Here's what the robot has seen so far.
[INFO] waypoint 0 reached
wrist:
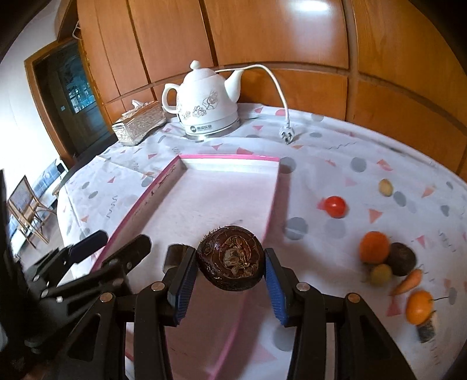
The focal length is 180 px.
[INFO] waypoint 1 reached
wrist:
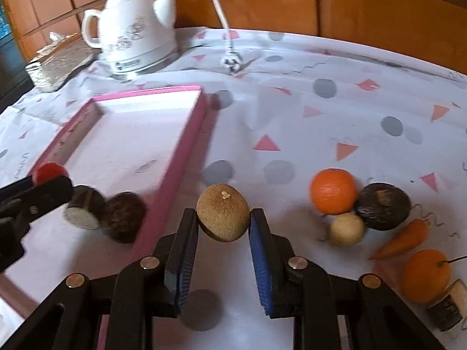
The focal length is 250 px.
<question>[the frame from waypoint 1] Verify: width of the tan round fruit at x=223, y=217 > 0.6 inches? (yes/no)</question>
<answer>yes</answer>
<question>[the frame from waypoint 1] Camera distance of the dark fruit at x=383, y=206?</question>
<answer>The dark fruit at x=383, y=206 appears at a camera distance of 6.0 inches.</answer>
